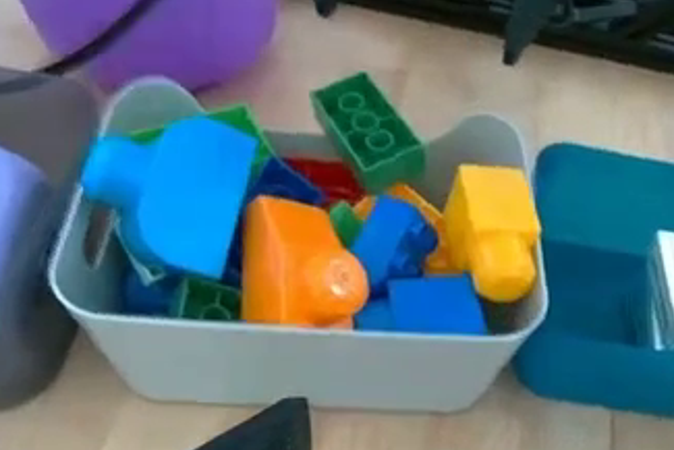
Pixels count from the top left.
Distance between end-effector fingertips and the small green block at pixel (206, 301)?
approximately 202 mm
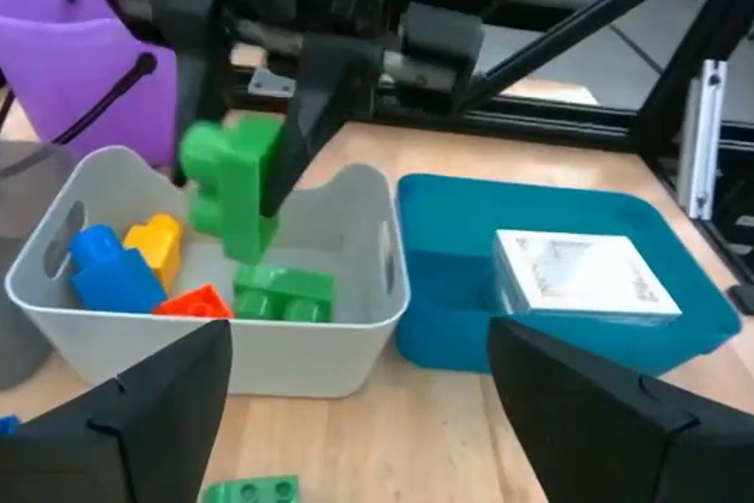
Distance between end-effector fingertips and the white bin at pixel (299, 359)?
approximately 128 mm
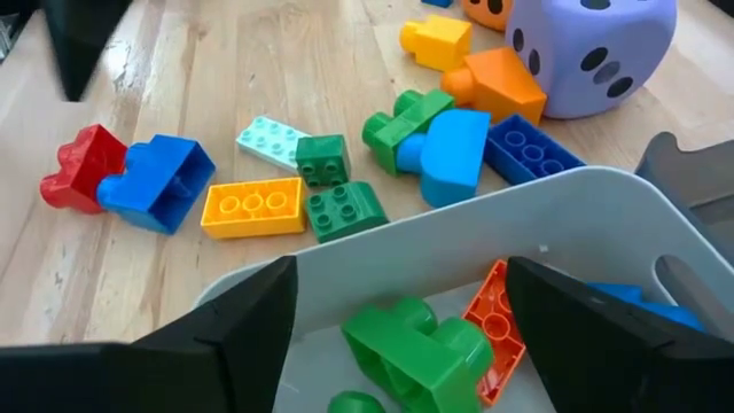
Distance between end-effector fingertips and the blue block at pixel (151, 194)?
approximately 205 mm
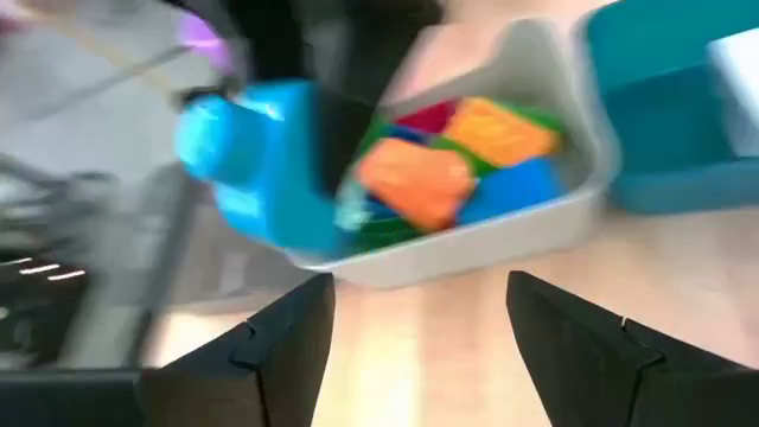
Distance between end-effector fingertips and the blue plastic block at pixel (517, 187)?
approximately 129 mm
